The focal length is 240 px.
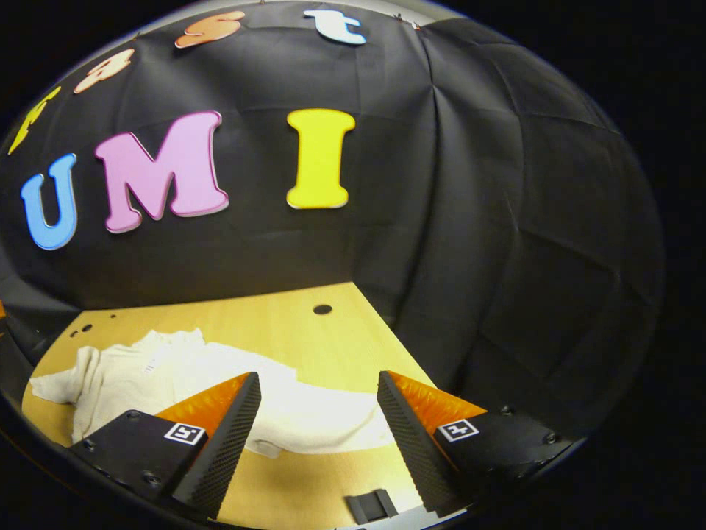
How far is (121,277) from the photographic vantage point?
46.6 centimetres

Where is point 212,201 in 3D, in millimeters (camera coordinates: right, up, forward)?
(-336, 182, 486)

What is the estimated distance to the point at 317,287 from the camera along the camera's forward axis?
0.748 metres

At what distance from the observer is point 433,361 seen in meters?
0.715

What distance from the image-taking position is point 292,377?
0.381 m

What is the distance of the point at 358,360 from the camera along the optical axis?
0.439 m

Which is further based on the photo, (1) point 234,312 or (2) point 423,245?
(2) point 423,245

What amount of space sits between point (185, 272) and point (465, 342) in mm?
878

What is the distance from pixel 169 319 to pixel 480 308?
0.916 metres

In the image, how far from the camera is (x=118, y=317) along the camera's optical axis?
1.593 ft

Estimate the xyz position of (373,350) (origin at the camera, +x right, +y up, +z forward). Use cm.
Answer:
(4.8, -20.2, 46.9)

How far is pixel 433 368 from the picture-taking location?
71.8 cm

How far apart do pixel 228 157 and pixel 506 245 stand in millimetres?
741

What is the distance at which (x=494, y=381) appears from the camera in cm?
54.0

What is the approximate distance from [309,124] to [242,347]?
2.065 ft

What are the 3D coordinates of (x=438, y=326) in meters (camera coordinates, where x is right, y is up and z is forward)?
(0.275, -0.213, 0.688)

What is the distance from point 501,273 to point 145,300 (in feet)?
3.514

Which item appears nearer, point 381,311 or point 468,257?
point 468,257

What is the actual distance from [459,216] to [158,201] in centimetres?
80.0

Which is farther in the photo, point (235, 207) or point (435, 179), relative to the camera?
point (435, 179)

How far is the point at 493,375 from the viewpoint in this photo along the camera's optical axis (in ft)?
1.810
